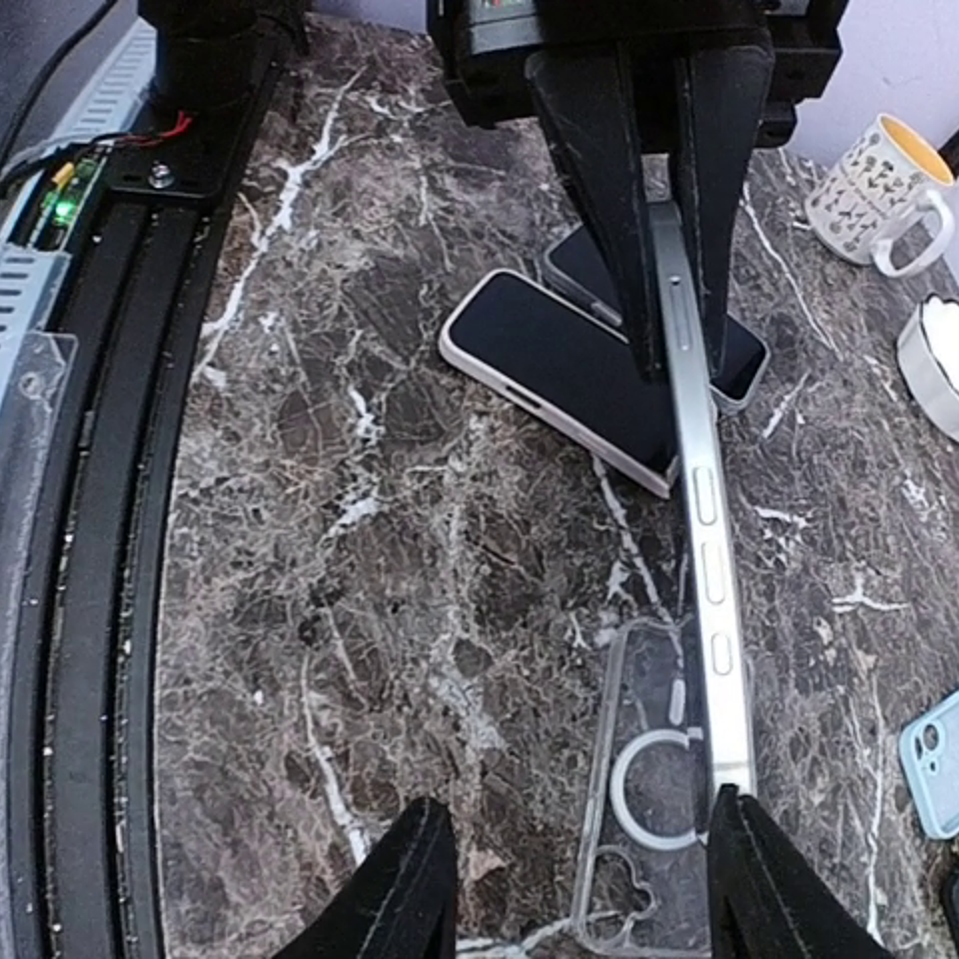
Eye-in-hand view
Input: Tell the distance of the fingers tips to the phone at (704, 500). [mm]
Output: 59 mm
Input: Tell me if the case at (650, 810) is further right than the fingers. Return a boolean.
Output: true
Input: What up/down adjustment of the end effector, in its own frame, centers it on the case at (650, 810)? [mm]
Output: 161 mm down
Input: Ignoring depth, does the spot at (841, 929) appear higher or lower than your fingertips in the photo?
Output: lower
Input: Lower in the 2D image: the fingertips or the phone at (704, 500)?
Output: the fingertips
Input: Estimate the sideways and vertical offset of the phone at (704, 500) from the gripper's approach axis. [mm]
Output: 21 mm right, 33 mm up
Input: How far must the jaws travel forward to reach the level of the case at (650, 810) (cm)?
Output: 12.4 cm
